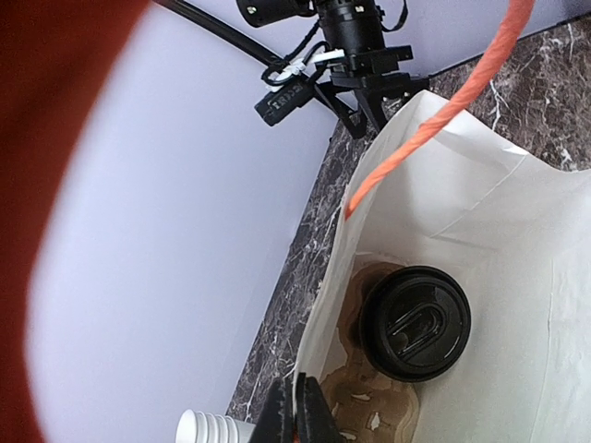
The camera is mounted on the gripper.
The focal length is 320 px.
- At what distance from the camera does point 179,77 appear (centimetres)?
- 69.3cm
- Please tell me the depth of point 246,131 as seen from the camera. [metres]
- 0.763m
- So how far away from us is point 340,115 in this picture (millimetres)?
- 348mm
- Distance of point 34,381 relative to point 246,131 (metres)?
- 0.798m
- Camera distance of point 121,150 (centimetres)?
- 62.9cm
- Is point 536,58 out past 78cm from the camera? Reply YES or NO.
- NO
